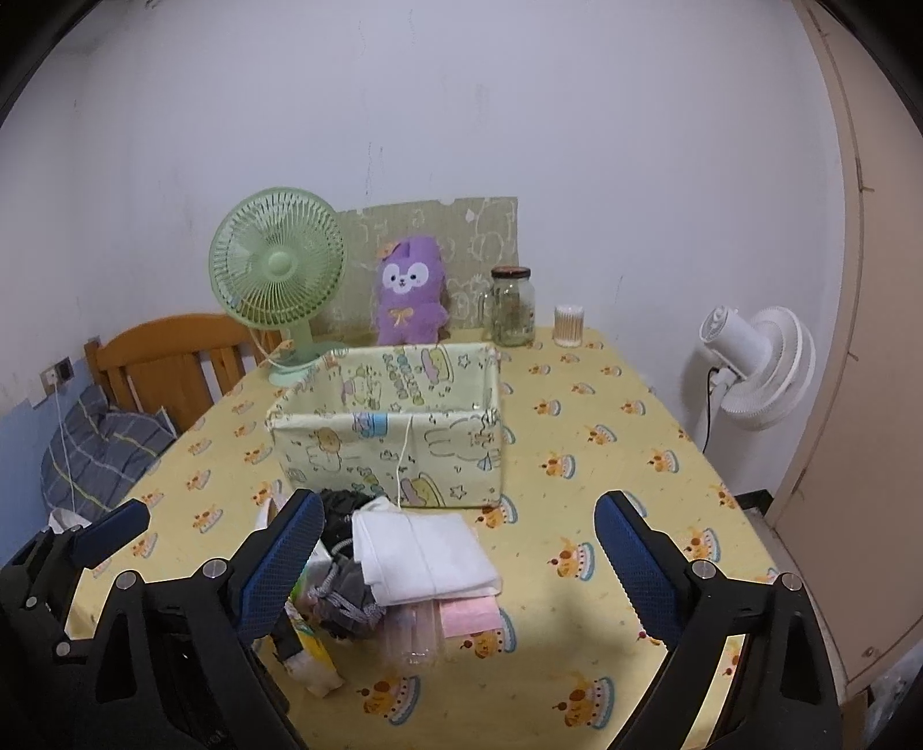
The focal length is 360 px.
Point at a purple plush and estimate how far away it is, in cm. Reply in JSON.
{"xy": [411, 274], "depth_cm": 63.2}
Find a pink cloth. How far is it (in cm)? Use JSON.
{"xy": [462, 615], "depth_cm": 20.8}
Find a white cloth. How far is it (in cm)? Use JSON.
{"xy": [411, 555], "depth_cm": 19.9}
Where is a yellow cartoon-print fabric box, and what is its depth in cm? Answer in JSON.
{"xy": [338, 428], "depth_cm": 26.4}
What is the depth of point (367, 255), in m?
0.694
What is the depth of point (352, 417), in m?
0.260
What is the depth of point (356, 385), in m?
0.413
